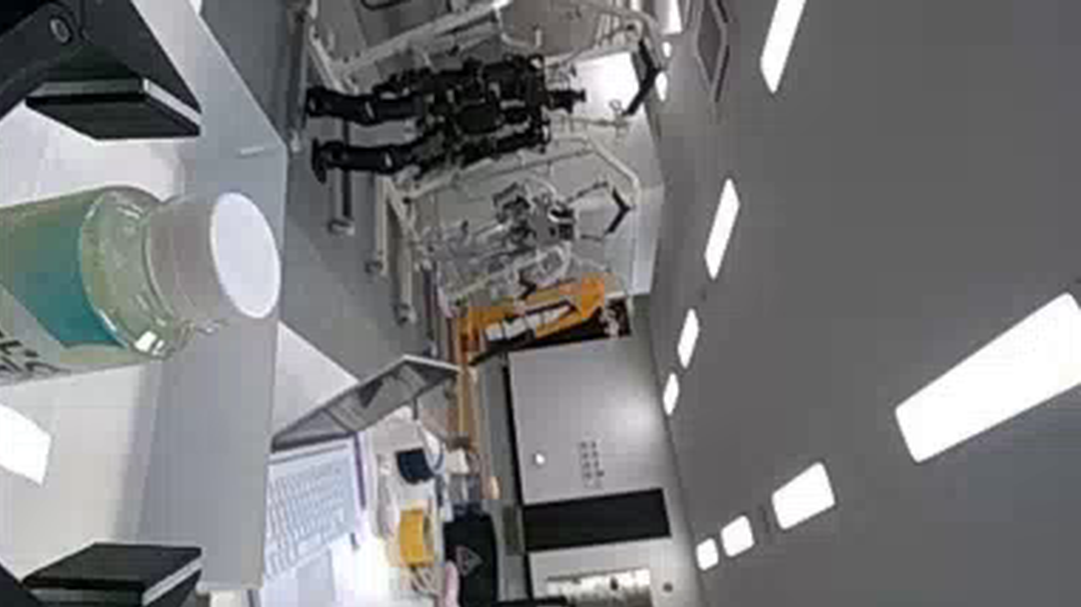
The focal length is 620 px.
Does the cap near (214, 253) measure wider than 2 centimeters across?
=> Yes.
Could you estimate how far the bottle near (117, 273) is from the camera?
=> 17.0 centimeters.
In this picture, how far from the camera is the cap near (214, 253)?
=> 17.4 centimeters.
